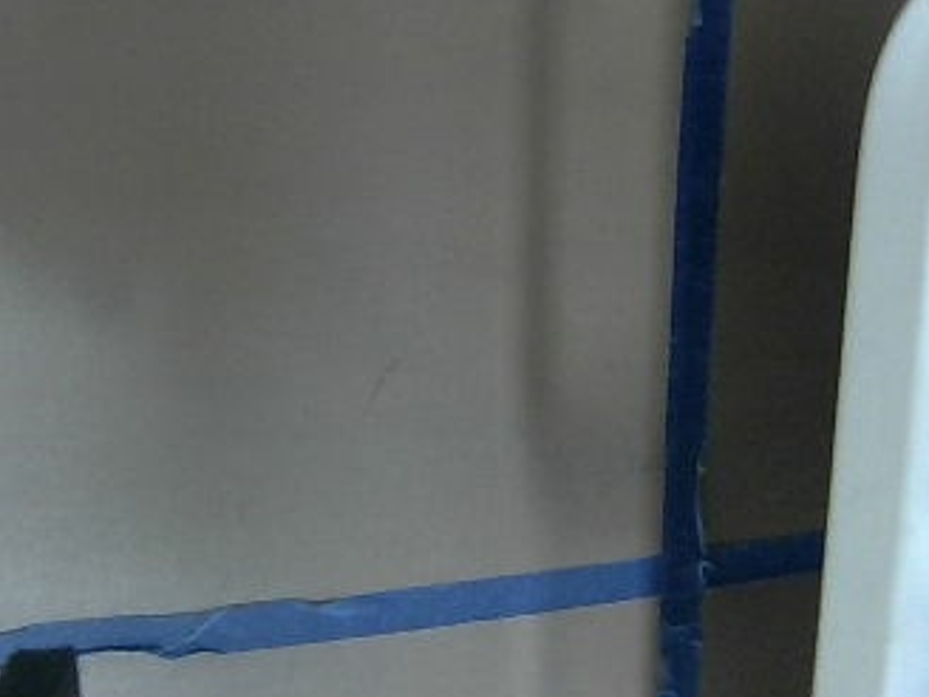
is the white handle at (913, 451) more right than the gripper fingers yes
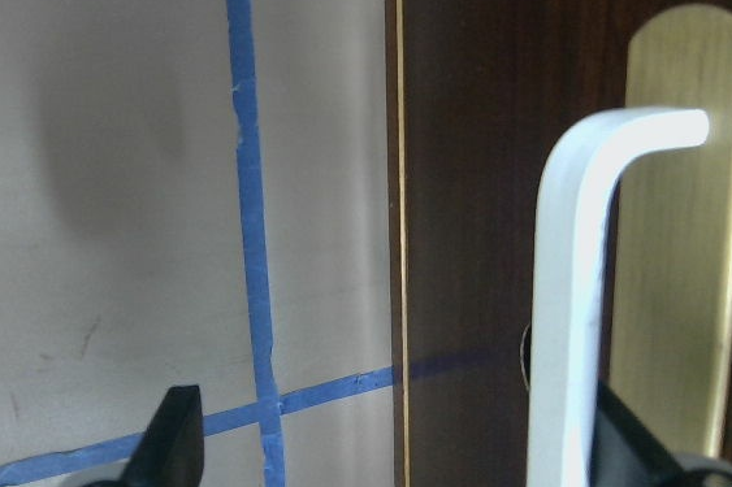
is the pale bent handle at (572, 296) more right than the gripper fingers yes
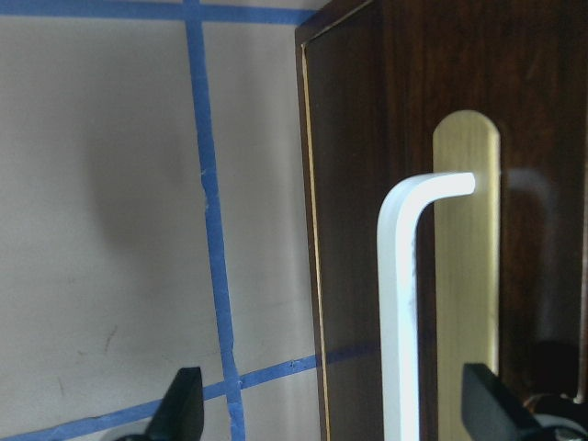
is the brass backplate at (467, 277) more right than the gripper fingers yes
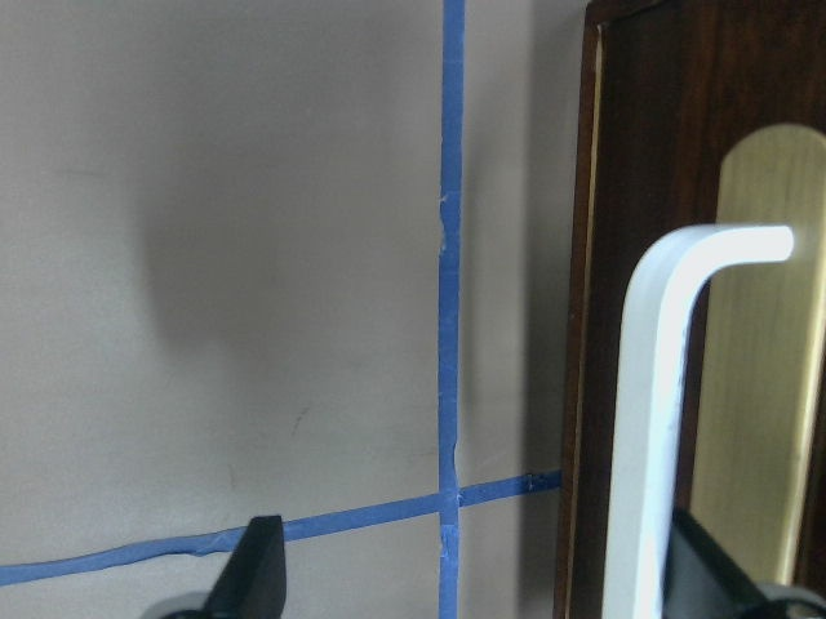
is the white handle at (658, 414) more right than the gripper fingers yes
